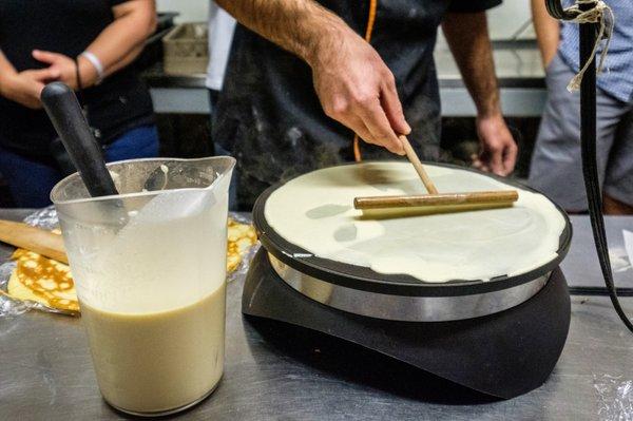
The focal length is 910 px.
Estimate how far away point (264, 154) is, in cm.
171.6
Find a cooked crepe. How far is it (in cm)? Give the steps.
Pixel: (415, 236)
Edge pixels: (265, 207), (558, 241)
Size in pixels = sqrt((558 - 265)**2 + (241 - 207)**2) = 295 px
Real size ~ 36.4 cm
Depth = focal length * real size / size in pixels = 910 * 36.4 / 295 = 112.3 cm
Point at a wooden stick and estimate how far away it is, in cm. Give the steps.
Pixel: (438, 198)
Edge pixels: (353, 203), (518, 196)
Size in pixels = sqrt((518 - 353)**2 + (203 - 196)**2) = 165 px
Real size ~ 20.9 cm
Depth = focal length * real size / size in pixels = 910 * 20.9 / 165 = 115.3 cm
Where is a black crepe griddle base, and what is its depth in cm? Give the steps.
Pixel: (435, 344)
Edge pixels: (242, 303), (561, 350)
Size in pixels = sqrt((561 - 242)**2 + (350 - 303)**2) = 322 px
Real size ~ 37.1 cm
Depth = focal length * real size / size in pixels = 910 * 37.1 / 322 = 104.8 cm
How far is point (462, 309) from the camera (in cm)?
102.1
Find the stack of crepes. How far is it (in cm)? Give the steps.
Pixel: (60, 278)
Edge pixels: (7, 288), (256, 240)
Size in pixels = sqrt((256 - 7)**2 + (288 - 240)**2) = 254 px
Real size ~ 36.5 cm
Depth = focal length * real size / size in pixels = 910 * 36.5 / 254 = 130.8 cm
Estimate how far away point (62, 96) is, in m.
0.945
